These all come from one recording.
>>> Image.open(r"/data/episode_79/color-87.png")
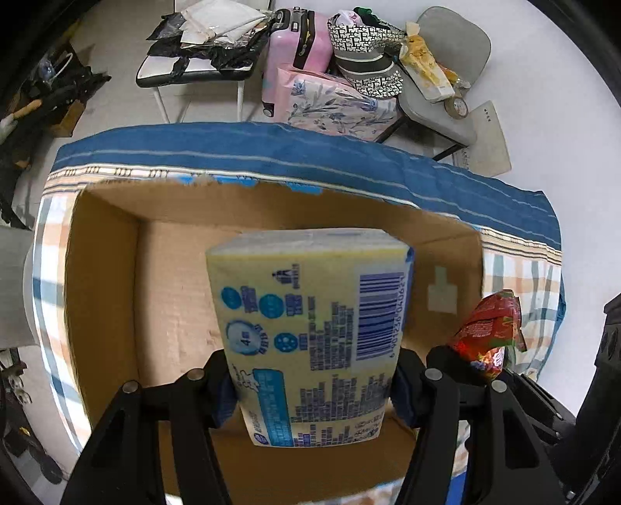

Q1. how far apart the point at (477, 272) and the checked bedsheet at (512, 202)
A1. 33cm.

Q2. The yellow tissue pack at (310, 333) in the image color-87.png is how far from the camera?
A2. 7cm.

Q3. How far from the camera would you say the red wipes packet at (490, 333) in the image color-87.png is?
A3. 11cm.

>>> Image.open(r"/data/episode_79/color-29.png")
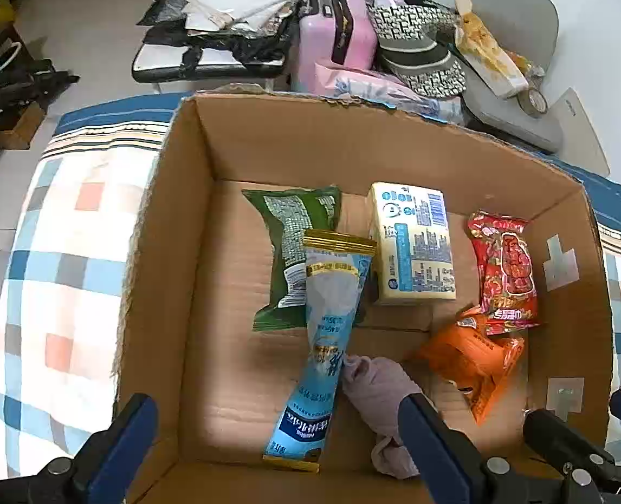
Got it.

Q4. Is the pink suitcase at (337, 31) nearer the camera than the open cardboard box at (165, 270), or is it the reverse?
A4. The open cardboard box.

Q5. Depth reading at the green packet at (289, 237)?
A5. 21cm.

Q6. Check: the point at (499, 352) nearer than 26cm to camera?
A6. Yes.

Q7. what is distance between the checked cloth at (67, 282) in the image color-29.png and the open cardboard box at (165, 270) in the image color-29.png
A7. 13cm.

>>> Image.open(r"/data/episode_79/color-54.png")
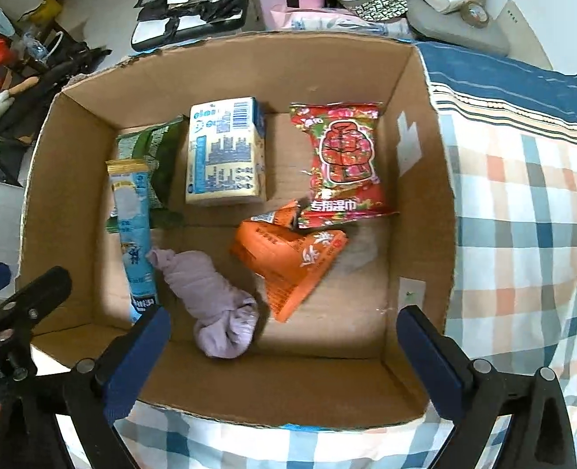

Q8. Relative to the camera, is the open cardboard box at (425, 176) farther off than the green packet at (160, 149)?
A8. No.

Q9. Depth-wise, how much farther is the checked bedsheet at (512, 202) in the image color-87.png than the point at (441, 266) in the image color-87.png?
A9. 12cm.

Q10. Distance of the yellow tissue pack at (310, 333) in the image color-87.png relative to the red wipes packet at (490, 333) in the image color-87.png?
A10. 11cm.

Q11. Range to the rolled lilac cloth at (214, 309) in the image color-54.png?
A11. 20cm.

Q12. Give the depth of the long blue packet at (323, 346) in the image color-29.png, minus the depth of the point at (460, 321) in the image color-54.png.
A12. -3cm.

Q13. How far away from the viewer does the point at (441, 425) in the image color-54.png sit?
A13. 21cm.

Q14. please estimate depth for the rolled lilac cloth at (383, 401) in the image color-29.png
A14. 20cm.

